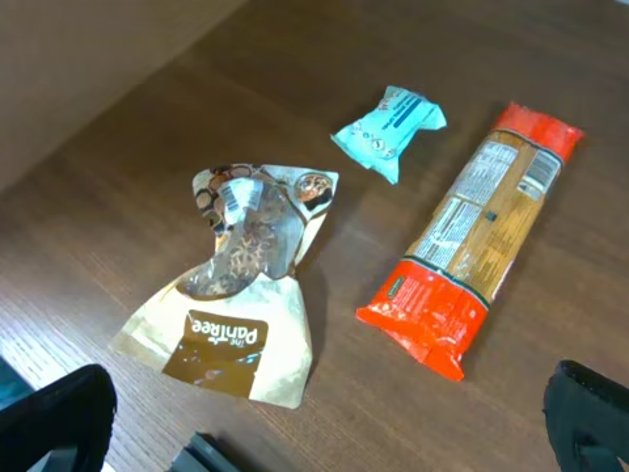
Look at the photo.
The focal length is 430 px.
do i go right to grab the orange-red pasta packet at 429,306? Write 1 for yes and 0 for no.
1
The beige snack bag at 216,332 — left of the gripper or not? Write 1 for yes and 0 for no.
1
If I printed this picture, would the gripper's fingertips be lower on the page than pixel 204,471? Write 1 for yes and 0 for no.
0
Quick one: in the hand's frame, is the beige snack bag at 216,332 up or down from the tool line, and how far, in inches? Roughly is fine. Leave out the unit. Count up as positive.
-6
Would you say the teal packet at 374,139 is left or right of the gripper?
right
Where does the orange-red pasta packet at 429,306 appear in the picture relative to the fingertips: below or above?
above
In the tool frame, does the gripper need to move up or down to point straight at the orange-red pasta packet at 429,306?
down
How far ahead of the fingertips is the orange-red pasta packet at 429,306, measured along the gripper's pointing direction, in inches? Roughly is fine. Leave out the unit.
9
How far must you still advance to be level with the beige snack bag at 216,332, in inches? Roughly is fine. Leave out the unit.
8
